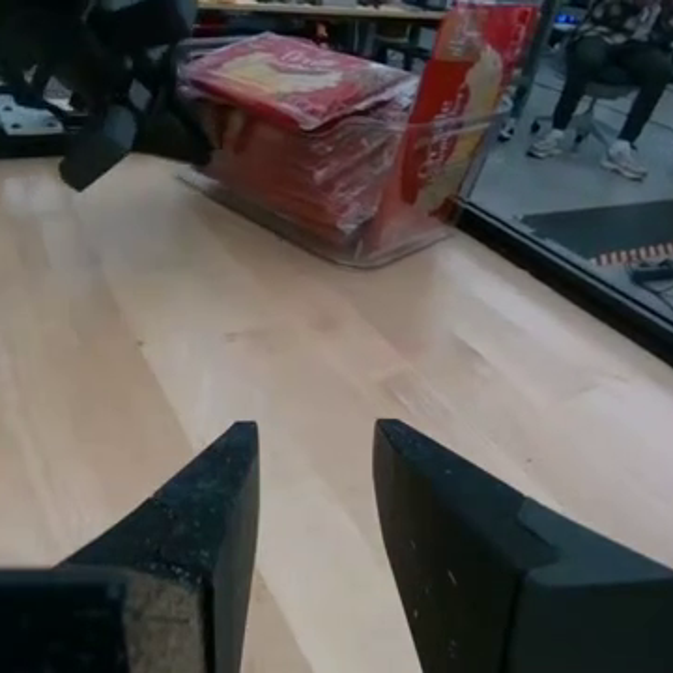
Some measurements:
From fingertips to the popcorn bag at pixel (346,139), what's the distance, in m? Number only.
0.320
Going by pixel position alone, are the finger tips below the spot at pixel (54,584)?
no
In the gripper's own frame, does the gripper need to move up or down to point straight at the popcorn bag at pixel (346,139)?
up
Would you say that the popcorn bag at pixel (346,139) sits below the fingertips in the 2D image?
no
